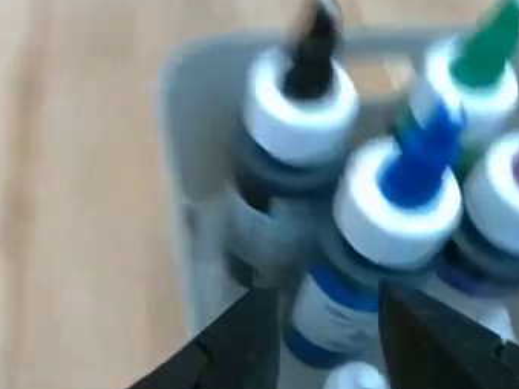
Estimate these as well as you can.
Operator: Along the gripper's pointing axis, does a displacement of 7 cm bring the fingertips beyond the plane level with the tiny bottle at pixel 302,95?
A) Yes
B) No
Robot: A
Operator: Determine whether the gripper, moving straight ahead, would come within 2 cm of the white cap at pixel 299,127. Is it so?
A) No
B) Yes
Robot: A
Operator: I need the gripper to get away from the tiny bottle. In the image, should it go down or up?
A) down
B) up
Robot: A
